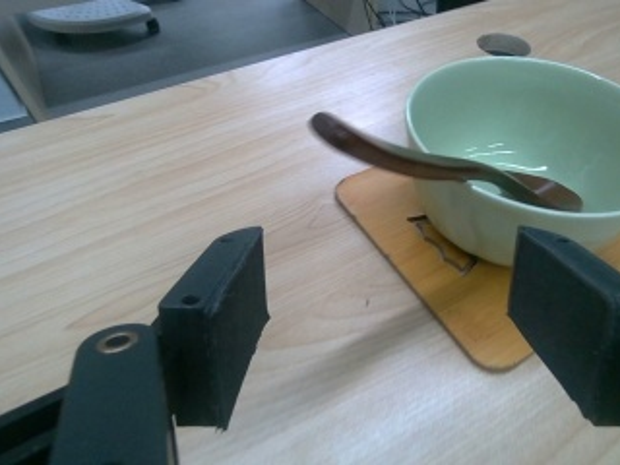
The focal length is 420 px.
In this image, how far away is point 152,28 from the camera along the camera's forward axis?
67.67 inches

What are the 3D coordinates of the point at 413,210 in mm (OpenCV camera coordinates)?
(60, -13, 238)

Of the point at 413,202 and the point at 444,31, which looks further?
the point at 444,31

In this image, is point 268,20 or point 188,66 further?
point 268,20

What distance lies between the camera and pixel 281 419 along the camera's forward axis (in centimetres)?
17.1

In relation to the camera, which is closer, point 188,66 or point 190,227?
point 190,227

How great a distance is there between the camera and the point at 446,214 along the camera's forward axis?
0.182m

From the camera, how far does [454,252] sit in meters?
0.215

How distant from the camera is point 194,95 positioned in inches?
13.02

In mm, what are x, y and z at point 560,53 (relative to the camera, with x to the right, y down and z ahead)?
(228, -163, 361)

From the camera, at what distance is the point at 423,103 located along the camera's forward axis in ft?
0.681

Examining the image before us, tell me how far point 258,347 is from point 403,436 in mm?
73

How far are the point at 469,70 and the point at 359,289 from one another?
13.2 centimetres

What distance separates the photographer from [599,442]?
15.6 cm

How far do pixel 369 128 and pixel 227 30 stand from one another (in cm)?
166.7

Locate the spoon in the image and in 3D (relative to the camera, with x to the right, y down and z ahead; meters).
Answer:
[436, 167], at (0.042, -0.022, 0.137)

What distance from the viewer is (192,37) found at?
1691 millimetres

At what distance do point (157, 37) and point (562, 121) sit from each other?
1798mm
